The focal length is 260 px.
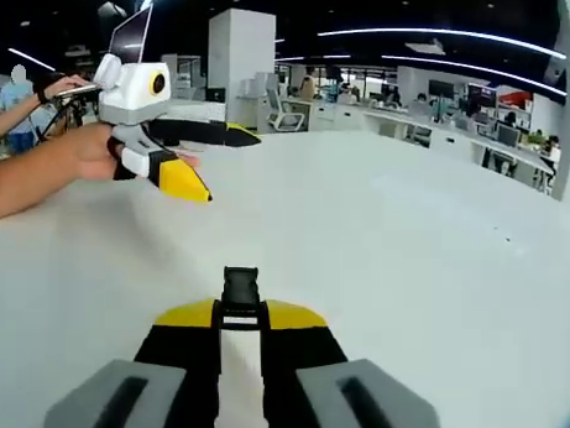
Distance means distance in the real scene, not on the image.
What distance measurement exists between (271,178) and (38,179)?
1.185 feet

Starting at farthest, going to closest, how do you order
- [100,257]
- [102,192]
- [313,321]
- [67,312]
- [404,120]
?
[404,120], [102,192], [100,257], [67,312], [313,321]

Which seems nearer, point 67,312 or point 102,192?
point 67,312

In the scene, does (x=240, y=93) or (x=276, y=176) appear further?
(x=240, y=93)

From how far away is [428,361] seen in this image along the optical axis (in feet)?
0.460

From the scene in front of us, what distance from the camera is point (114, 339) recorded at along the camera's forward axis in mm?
134

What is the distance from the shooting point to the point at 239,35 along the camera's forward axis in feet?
13.038

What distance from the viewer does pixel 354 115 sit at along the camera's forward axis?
2.545 meters

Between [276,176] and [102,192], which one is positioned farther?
[276,176]

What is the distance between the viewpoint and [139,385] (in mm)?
50

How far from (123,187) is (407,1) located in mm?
4517

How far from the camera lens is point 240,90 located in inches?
173.60

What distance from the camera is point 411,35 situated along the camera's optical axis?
396.2cm

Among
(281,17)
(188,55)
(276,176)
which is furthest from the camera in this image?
(188,55)

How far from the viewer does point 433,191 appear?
0.436 meters

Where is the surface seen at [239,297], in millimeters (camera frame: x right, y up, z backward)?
(-23, -44, -131)

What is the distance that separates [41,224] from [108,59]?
0.230 metres

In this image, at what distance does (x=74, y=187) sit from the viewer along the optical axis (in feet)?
1.113

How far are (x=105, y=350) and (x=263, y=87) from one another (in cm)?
412.6

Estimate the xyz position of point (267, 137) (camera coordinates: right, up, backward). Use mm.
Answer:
(-49, 228, -759)

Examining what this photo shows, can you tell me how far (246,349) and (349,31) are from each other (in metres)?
5.657

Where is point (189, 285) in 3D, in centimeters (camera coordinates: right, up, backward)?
(-7.6, -6.0, -19.7)

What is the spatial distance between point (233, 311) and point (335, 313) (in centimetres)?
9.3
